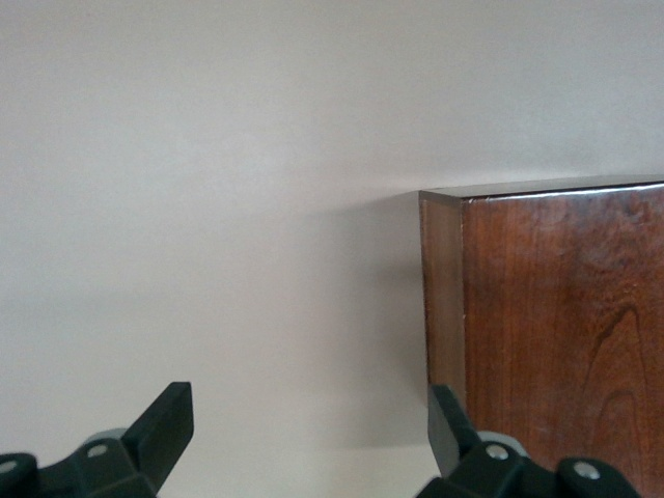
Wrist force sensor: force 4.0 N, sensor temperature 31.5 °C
Operator: Tell me the distance from the camera to the box at (560, 332).
Robot: 38.6 centimetres
Operator: what is distance of the spot at (412, 46) to the camera
Robot: 53.7 centimetres
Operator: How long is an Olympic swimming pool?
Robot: 50 metres
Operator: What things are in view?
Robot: Glossy brown wooden box-like object, pale wall, black gripper fingers
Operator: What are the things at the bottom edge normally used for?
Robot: They are normally used for grasping and holding objects.
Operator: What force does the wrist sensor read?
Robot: The wrist sensor reads a force of 4.0 N.
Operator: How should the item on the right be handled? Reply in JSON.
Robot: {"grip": "firm but gentle", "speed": "slow", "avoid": "scratching the glossy surface"}
Operator: Estimate the camera's range to the spot at (534, 198).
Robot: 36.4 centimetres
